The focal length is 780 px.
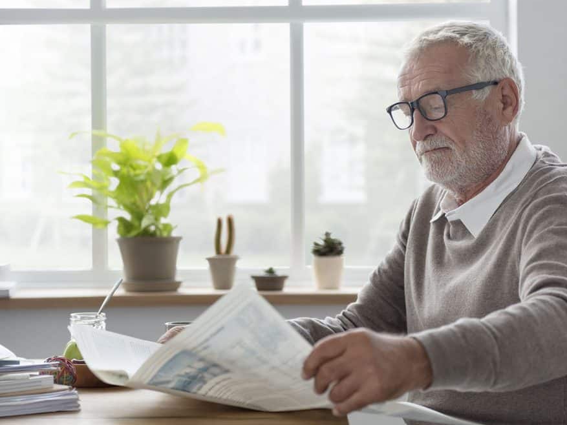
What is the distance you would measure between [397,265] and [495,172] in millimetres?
309

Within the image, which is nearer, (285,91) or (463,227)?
(463,227)

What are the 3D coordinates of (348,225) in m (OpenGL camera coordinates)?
(0.24, -0.05, -2.88)

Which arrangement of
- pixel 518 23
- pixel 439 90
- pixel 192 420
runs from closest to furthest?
pixel 192 420 → pixel 439 90 → pixel 518 23

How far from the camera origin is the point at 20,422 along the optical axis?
3.55 ft

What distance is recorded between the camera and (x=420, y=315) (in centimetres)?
160

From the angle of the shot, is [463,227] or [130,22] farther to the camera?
[130,22]

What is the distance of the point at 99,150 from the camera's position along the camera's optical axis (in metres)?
2.83

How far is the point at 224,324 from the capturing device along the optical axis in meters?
0.83

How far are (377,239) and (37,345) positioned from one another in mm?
1253

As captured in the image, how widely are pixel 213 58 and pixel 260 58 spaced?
0.18 metres

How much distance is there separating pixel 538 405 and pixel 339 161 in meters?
1.63

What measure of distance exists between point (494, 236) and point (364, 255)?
1430mm

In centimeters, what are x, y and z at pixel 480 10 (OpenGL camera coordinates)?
(71, 72, -280)

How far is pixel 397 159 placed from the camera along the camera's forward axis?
288cm

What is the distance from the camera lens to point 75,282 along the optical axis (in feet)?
9.38

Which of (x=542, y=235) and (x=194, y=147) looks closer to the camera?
(x=542, y=235)

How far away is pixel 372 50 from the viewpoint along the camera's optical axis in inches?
114

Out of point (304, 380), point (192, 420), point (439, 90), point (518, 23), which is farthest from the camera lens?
point (518, 23)

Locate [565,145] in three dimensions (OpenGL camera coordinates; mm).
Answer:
(942, 226, -2605)

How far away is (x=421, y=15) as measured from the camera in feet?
9.21

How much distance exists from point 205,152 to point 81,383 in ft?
5.28

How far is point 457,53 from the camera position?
4.93 ft
